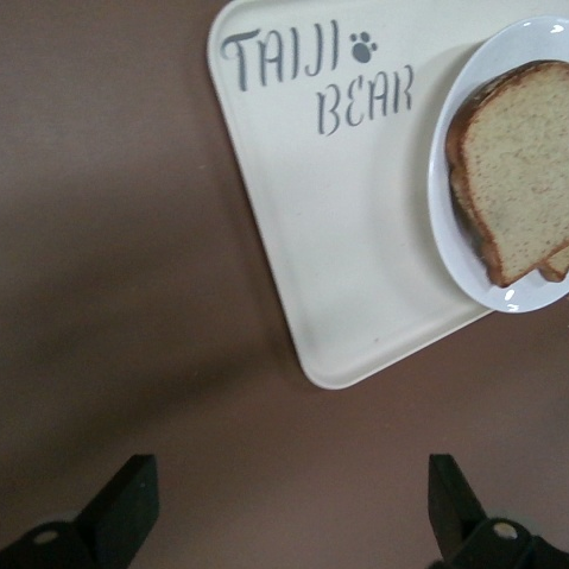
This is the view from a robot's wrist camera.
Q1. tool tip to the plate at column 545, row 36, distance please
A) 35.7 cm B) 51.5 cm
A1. A

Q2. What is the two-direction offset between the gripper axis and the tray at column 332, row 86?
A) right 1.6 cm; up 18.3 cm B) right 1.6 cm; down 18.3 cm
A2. A

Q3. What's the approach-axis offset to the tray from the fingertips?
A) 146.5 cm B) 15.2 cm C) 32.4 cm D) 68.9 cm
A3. B

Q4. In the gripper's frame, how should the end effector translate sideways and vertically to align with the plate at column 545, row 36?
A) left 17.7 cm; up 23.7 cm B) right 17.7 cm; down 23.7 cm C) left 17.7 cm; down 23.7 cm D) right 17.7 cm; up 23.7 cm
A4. D

